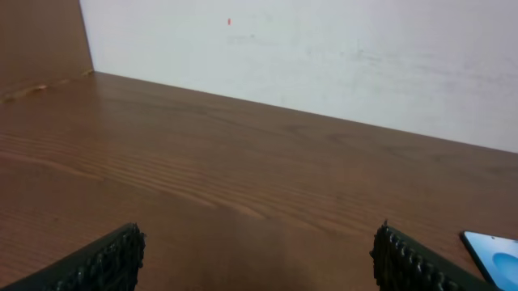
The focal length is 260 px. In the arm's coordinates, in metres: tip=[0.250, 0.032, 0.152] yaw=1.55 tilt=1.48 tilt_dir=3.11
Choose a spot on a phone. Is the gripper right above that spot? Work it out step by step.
Phone: at (494, 250)
Spot straight below the gripper: below the image
Gap right in the image ≈ 0.302 m
Gap up in the image ≈ 0.140 m
Image right, in the arm's axes = (cos(yaw), sin(yaw)) = (cos(1.55), sin(1.55)) = (0.021, 1.000)
Image up, in the arm's axes = (-sin(yaw), cos(yaw)) = (-1.000, 0.021)
Move = gap right × image right + gap up × image up = 0.302 × (0.021, 1.000) + 0.140 × (-1.000, 0.021) = (-0.134, 0.305) m
New position = tip + move = (0.250, 0.032) + (-0.134, 0.305) = (0.116, 0.337) m
Length of the move = √((-0.134)² + 0.305²) = 0.333 m
Lined up (within 0.02 m)? 0.333 ≥ 0.02, so no
